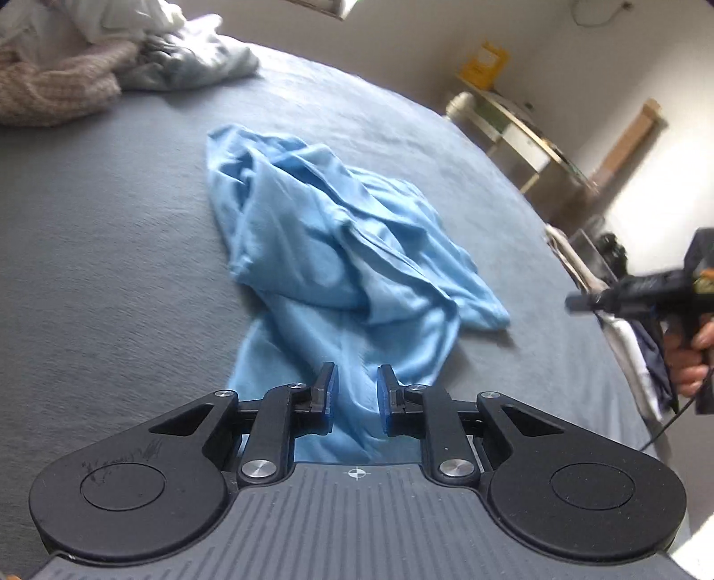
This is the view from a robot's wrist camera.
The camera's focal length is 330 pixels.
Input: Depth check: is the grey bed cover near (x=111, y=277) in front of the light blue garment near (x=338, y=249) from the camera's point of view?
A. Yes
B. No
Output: A.
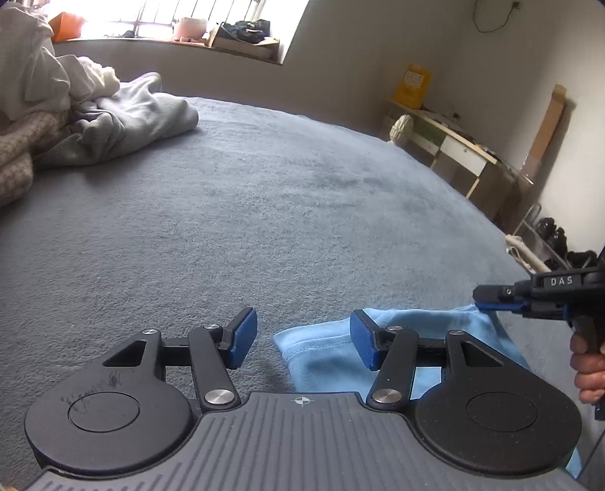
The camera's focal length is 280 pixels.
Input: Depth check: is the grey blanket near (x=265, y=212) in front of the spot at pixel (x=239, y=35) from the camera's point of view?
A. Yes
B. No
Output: A.
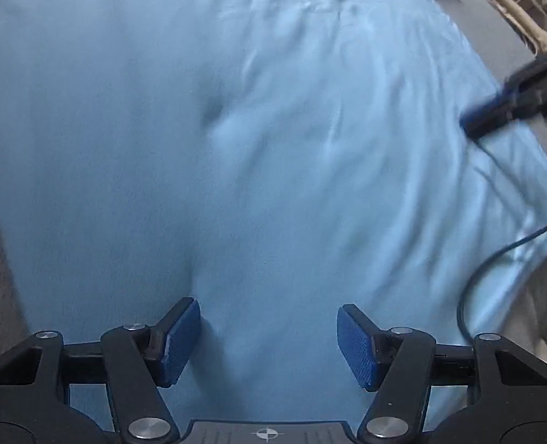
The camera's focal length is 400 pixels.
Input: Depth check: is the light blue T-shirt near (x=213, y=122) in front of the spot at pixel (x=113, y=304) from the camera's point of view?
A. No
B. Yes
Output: A.
